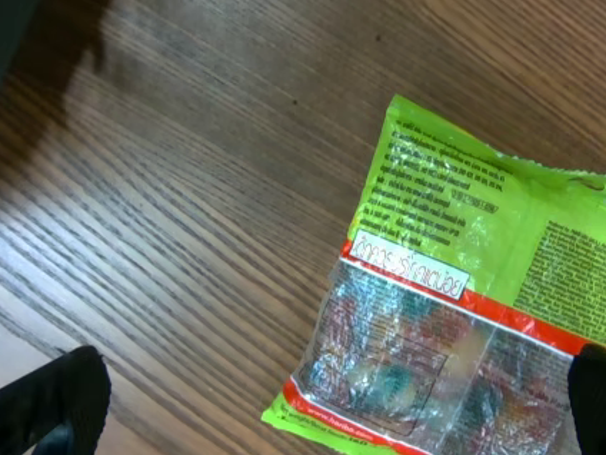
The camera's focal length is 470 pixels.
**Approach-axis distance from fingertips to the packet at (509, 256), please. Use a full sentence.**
The remaining forward travel before the fingers are even with the packet at (509, 256) is 89 mm.

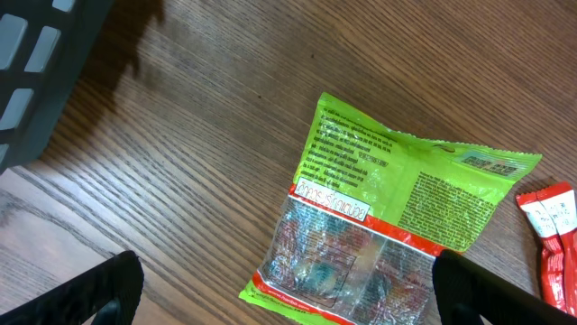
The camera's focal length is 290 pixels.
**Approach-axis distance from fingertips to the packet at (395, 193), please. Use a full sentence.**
The remaining forward travel before the fingers are even with the packet at (395, 193) is 89 mm.

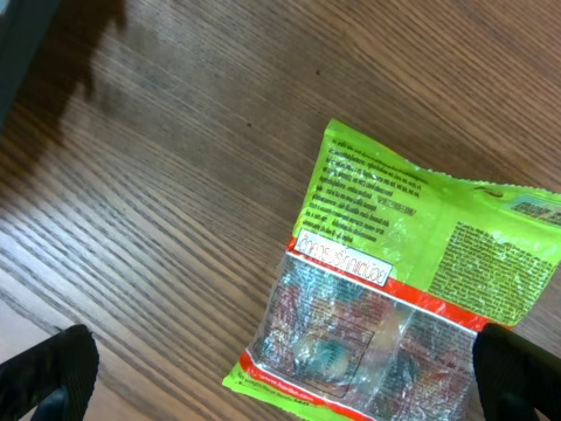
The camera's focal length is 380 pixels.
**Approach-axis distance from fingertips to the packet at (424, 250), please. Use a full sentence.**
The remaining forward travel before the fingers are even with the packet at (424, 250) is 89 mm.

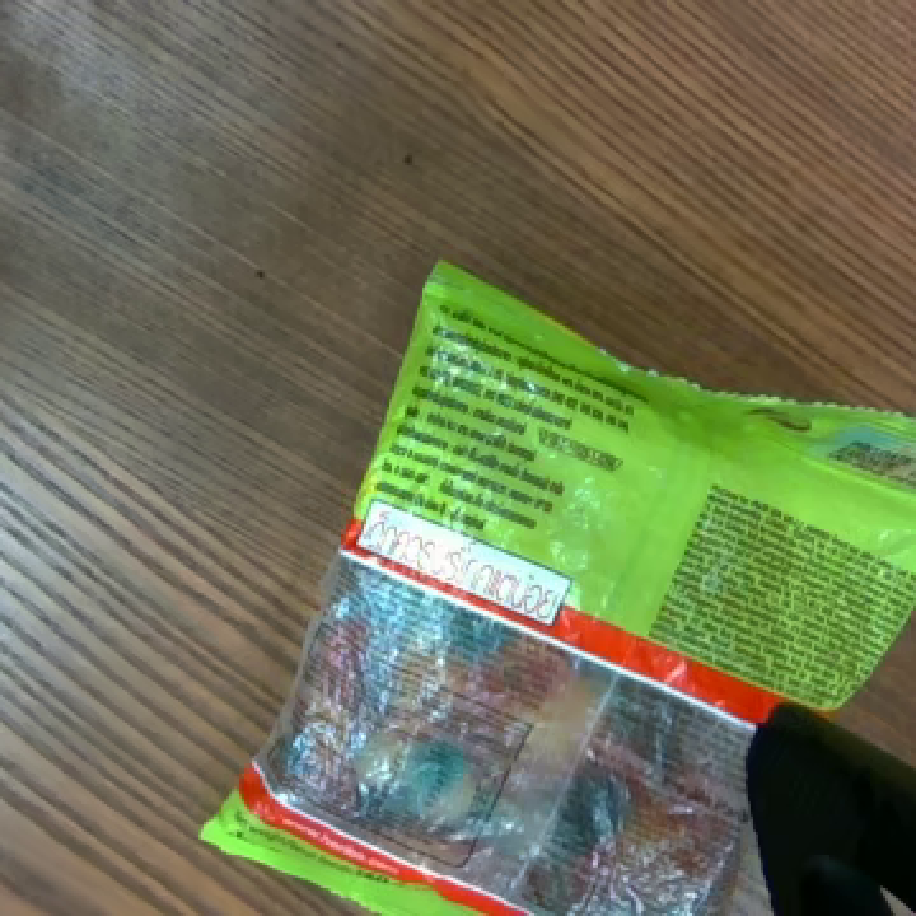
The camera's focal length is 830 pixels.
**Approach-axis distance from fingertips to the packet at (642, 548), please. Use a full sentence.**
The remaining forward travel before the fingers are even with the packet at (642, 548) is 89 mm.

